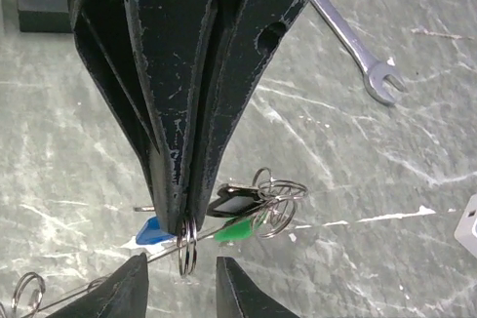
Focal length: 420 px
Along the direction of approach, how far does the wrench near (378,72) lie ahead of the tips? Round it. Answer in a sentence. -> The approach-axis offset between the TCP and the wrench near (378,72) is 13 inches.
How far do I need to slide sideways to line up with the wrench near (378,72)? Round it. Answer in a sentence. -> For the fingers to line up with the wrench near (378,72), the hand should shift 8 inches right.
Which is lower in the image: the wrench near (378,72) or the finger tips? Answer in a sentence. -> In the image, the finger tips appear lower than the wrench near (378,72).
